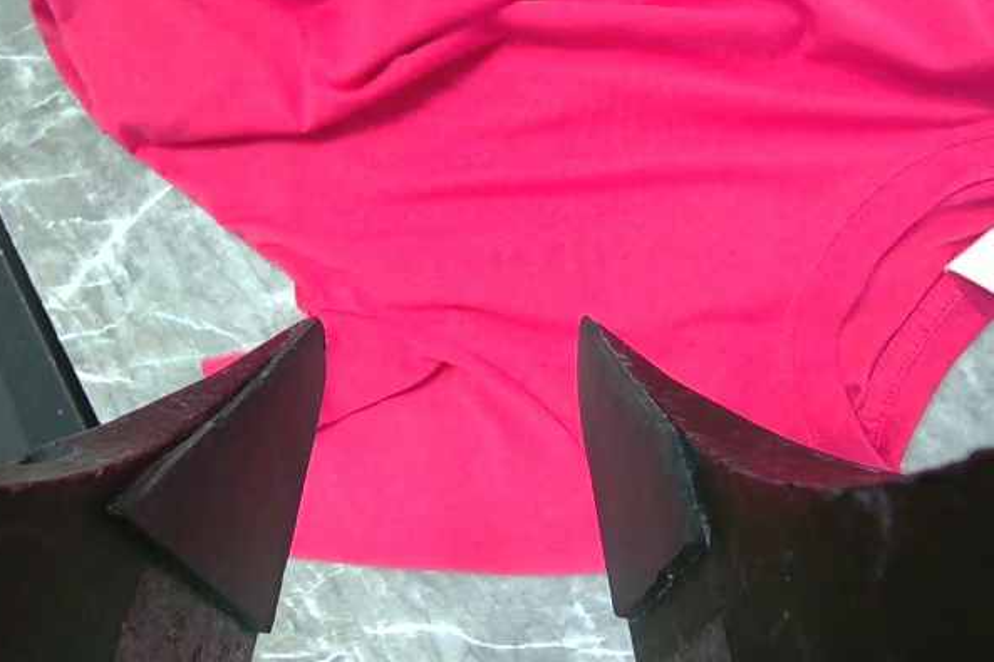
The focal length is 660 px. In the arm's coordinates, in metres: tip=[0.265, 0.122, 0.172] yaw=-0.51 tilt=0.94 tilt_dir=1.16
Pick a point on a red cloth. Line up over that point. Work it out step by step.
Red cloth: at (508, 99)
Spot straight below the gripper: (508, 316)
Error right in the picture ≈ 0.001 m
Error up in the picture ≈ 0.101 m
Picture right, in the arm's axes = (cos(yaw), sin(yaw)) = (cos(-0.51), sin(-0.51)) = (0.873, -0.488)
Picture up, in the arm's axes = (-sin(yaw), cos(yaw)) = (0.488, 0.873)
Move = error right · picture right + error up · picture up = 0.001 · (0.873, -0.488) + 0.101 · (0.488, 0.873) = (0.050, 0.088) m
Target = tip + move = (0.265, 0.122) + (0.050, 0.088) = (0.315, 0.210) m
Distance to move = √(0.050² + 0.088²) = 0.101 m
Already lined up (within 0.02 m)? 0.101 ≥ 0.02, so no
